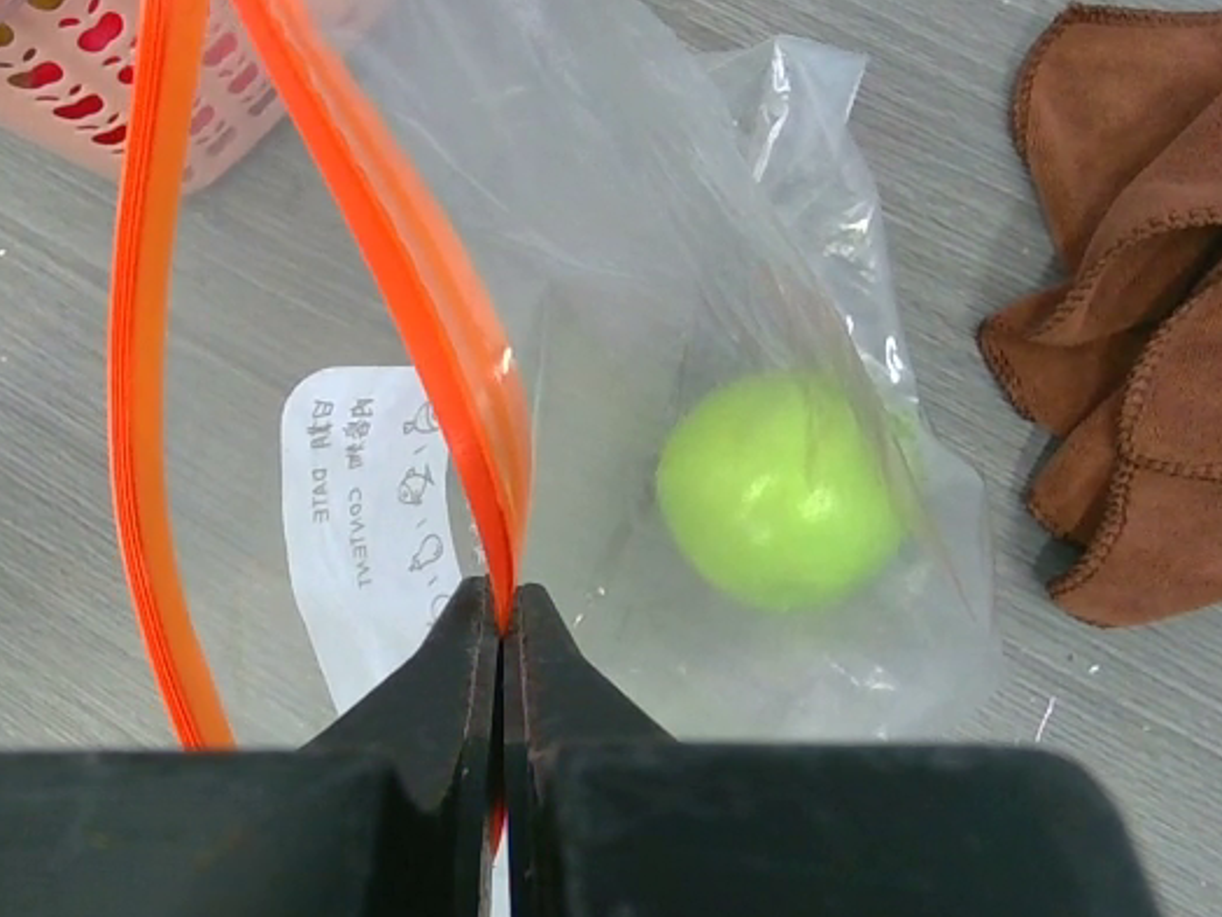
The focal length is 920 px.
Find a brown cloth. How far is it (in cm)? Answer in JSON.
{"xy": [1141, 358], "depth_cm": 28.6}
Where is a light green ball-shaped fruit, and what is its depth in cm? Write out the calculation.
Pixel: (777, 505)
Opposite edges: (721, 388), (828, 601)
Size in the image = √((828 - 721)² + (601 - 388)²) = 238 px
Physical size ≈ 8.7 cm
Distance = focal length · physical size / size in the image = 920 · 8.7 / 238 = 33.6 cm
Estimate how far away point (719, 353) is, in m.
0.350
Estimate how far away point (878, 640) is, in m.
0.334
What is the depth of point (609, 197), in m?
0.358
